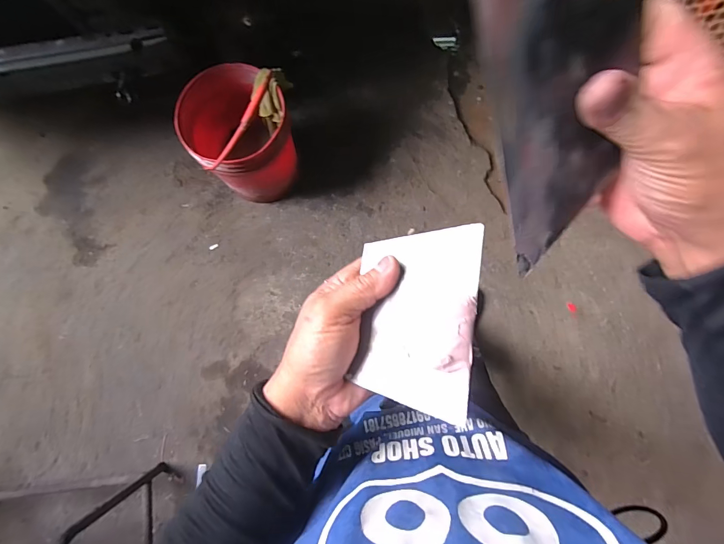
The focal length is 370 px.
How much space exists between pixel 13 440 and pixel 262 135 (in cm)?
134.7

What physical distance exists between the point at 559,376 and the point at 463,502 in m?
1.19

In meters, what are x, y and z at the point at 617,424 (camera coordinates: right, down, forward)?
(0.819, 0.486, 1.231)

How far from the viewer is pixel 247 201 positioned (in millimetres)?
1368

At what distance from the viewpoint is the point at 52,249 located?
134.4 centimetres

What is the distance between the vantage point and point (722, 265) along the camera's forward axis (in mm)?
203

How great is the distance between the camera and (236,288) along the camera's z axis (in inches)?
49.43

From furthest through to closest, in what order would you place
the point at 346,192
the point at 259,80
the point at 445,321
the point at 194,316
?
1. the point at 346,192
2. the point at 194,316
3. the point at 259,80
4. the point at 445,321

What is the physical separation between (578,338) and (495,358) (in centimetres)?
28.2

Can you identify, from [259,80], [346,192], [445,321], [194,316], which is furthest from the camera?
[346,192]

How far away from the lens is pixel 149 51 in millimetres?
989

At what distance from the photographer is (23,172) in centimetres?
140.9

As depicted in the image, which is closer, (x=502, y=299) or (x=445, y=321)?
(x=445, y=321)

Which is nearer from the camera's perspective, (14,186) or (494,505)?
(494,505)

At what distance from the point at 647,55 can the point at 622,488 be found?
4.718 ft

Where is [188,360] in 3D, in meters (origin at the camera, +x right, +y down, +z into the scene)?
(-0.581, 0.292, 1.226)

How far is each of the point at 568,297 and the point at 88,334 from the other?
5.477ft

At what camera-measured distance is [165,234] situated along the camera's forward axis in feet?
4.51

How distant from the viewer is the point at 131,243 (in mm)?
1373

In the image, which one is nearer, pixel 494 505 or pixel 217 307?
pixel 494 505

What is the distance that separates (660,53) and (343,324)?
22.4cm

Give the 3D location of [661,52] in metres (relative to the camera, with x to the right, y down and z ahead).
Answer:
(0.149, -0.110, 0.186)

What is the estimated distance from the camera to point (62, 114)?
4.420 ft
